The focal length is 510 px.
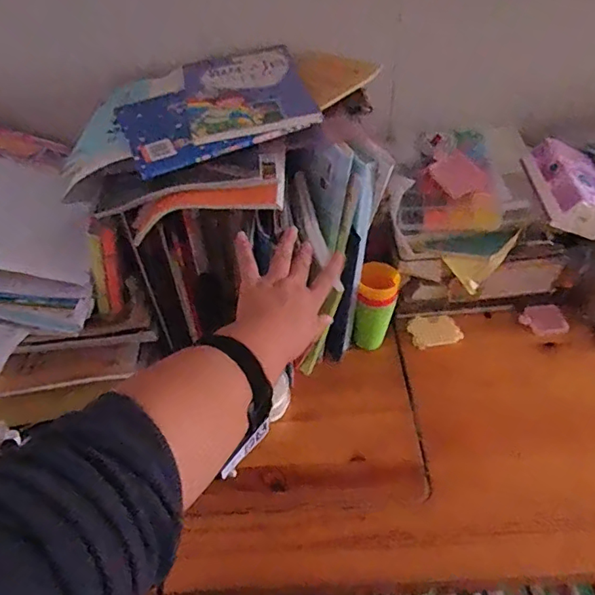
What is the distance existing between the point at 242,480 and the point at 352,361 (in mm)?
237

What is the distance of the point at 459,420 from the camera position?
2.175ft

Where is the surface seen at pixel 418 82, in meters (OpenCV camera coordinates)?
(0.188, -0.334, 0.787)

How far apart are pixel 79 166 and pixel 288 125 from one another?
25.4 cm

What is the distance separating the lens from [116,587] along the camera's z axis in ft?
0.733

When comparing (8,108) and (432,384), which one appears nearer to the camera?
(432,384)

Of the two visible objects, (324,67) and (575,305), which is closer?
(324,67)

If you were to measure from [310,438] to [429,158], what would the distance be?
0.422 meters

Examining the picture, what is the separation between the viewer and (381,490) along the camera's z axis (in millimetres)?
608

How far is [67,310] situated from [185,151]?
0.246 metres

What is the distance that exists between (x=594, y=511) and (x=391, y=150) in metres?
0.578

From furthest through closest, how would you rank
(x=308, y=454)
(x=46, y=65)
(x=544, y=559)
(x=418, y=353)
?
(x=46, y=65)
(x=418, y=353)
(x=308, y=454)
(x=544, y=559)

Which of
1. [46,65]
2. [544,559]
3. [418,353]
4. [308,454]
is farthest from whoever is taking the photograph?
[46,65]

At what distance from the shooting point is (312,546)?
0.568 meters

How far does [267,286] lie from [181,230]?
6.75 inches

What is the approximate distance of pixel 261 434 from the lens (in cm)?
43.2

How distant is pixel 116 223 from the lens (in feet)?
1.854

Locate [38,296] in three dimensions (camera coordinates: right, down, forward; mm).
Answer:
(-315, -1, 615)

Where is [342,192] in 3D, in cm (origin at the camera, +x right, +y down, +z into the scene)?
(5.2, -12.0, 58.3)

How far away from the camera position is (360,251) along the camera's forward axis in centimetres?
63.2

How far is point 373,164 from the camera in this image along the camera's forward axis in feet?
1.825

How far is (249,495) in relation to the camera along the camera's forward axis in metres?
0.603

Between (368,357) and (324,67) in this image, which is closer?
(324,67)
